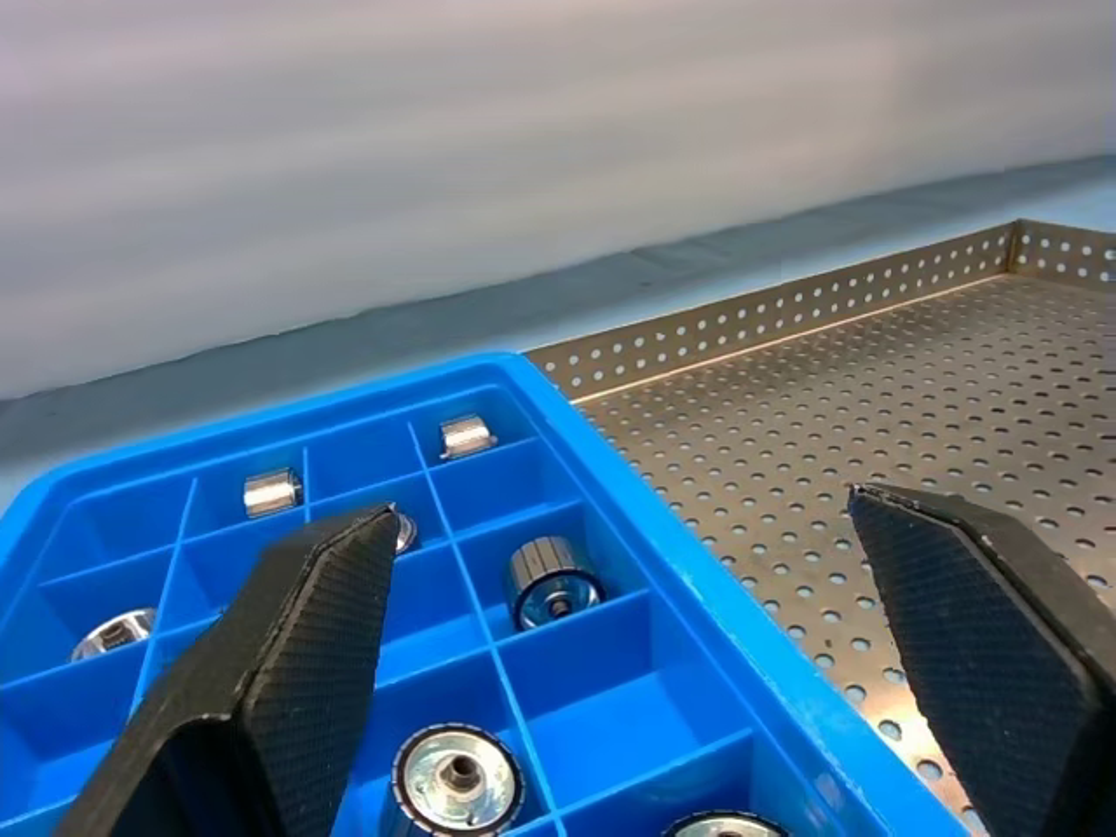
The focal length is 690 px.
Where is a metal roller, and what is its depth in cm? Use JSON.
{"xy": [551, 583], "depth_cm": 24.6}
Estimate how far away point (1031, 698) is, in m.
0.067
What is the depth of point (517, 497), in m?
0.325
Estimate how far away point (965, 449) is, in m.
0.335
